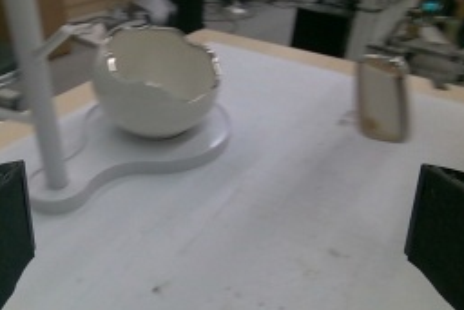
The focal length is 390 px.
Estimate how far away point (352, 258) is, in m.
0.312
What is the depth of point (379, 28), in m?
1.967
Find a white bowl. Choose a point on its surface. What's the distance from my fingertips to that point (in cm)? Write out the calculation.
Where the fingertips would meet: pixel (213, 182), depth: about 11.4 cm
White bowl: pixel (156, 69), depth: about 46.0 cm
Forward = object depth - fingertip depth = 46.0 - 11.4 = 34.6 cm
Right of the fingertips: about -3.6 cm
Down from the fingertips: about -10.8 cm
Total distance = sqrt(forward^2 + right^2 + down^2) = sqrt(34.6^2 + (-3.6)^2 + (-10.8)^2) = 36.4 cm
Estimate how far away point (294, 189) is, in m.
0.380
